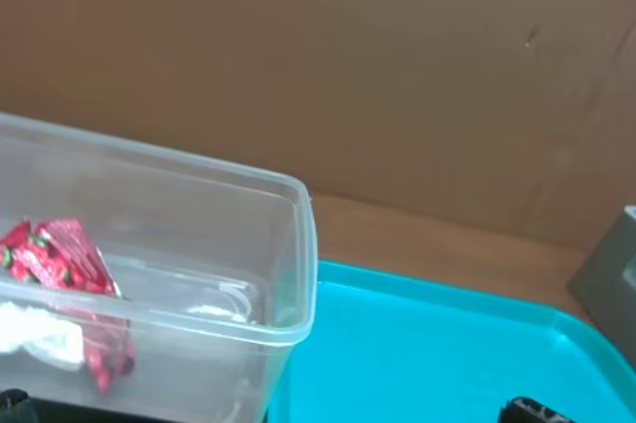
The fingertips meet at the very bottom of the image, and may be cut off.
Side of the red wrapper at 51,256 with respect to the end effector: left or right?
left
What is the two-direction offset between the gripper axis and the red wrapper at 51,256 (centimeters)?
14.8 to the left, 7.8 down
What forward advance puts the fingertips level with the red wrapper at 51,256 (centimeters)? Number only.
21.8
